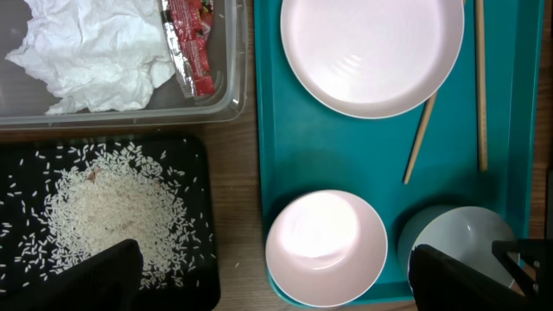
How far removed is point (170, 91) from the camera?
11.13 inches

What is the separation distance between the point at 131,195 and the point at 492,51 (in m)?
0.423

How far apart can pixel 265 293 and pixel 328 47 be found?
11.18 inches

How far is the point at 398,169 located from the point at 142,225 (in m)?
0.289

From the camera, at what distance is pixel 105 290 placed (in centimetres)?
7.7

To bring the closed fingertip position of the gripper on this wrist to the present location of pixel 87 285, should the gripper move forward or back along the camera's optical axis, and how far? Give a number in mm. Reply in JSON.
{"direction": "back", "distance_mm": 26}

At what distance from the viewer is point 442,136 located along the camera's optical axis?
1.031 ft

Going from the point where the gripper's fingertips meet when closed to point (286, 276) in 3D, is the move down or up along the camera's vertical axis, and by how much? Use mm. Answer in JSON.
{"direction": "down", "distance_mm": 92}

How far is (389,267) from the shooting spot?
32.8 centimetres

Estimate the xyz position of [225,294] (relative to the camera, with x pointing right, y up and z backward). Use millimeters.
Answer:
(-61, -159, -323)

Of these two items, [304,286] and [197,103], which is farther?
[304,286]

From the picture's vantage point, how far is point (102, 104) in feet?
0.849

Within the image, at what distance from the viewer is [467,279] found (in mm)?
69

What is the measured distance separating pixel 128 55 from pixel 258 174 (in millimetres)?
173

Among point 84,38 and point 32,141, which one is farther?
point 32,141

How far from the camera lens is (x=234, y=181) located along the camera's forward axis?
30.9 centimetres

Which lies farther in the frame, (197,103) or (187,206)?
(187,206)

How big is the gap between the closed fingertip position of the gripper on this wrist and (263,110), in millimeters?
213

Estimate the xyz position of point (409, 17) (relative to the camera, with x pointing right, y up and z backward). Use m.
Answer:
(0.139, 0.146, -0.293)

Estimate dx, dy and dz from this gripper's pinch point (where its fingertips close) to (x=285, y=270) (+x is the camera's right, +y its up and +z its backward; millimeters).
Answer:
(10, -88, -202)

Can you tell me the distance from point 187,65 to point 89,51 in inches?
3.79

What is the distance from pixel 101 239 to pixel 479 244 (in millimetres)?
421

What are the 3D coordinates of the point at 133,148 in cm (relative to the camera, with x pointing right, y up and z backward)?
(-15.2, 0.9, -29.4)

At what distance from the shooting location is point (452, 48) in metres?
0.288

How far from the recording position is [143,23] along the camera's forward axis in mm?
257
